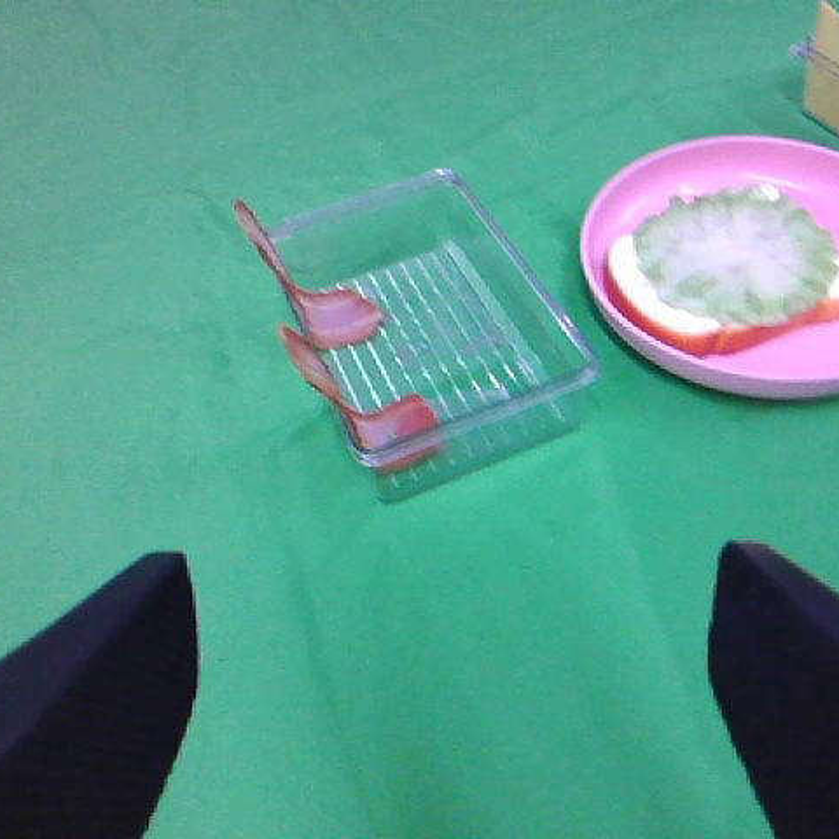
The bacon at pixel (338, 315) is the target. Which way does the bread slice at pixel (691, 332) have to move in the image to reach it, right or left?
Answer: left
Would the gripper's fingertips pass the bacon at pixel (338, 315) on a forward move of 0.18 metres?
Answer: no
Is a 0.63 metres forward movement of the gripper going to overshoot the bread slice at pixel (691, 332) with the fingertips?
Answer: yes
